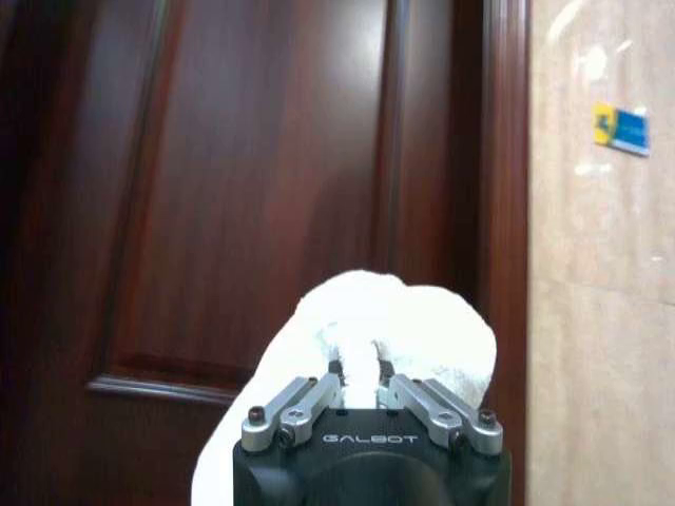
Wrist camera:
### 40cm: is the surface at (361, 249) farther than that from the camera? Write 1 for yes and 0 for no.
1

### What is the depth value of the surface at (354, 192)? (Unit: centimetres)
Approximately 61.2cm.

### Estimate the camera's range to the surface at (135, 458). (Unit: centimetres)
Approximately 48.3cm.

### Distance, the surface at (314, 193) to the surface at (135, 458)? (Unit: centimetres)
Approximately 40.3cm.

